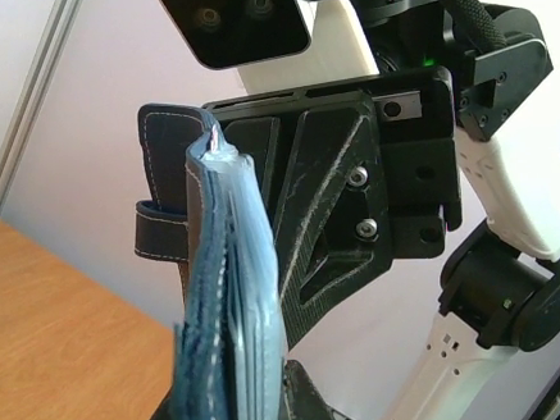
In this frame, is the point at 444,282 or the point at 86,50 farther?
the point at 86,50

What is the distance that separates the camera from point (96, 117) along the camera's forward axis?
0.87 m

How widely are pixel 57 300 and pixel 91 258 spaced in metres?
0.15

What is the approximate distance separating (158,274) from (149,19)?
44.1cm

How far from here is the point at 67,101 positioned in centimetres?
87.6

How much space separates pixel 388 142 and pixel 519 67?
0.12 meters

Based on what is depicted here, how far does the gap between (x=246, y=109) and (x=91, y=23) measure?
0.78 metres

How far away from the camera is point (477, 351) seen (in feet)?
1.47

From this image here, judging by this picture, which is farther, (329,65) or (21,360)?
(21,360)

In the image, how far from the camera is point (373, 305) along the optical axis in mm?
838

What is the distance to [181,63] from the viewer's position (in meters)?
0.83

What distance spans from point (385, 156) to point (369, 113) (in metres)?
0.03

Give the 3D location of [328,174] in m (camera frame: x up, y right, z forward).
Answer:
(0.011, 0.014, 0.152)

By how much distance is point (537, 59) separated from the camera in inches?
10.65

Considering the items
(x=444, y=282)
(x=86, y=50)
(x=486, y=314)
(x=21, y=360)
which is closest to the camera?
(x=486, y=314)

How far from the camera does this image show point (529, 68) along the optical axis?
0.27 metres

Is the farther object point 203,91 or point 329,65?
point 203,91

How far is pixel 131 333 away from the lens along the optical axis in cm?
78.4

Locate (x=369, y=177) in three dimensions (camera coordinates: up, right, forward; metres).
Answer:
(0.011, 0.030, 0.172)

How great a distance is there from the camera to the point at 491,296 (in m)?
0.44

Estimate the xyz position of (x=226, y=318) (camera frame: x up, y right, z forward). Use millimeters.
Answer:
(-17, -9, 79)

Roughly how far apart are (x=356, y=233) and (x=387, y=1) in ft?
0.38

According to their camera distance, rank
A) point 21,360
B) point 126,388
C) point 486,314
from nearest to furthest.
point 486,314, point 21,360, point 126,388
